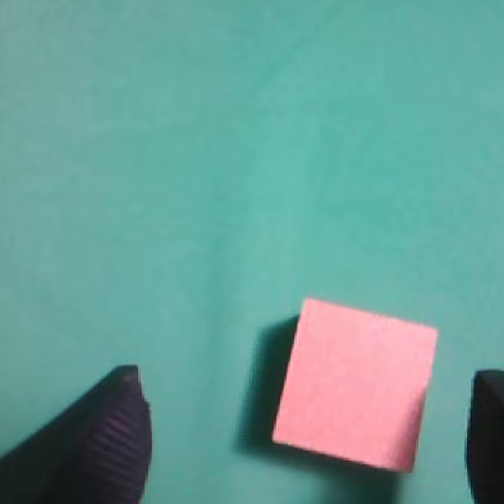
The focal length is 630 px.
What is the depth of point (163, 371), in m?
0.16
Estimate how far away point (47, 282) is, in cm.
16.6
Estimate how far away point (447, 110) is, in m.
0.18
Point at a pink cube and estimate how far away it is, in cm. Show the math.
Position in the image: (352, 402)
Edge pixels: (341, 457), (375, 315)
Apparent size = √((375 − 341)² + (457 − 315)²) = 146 px
True size ≈ 3.0 cm
Depth = focal length × true size / apparent size = 630 × 3.0 / 146 = 12.9 cm
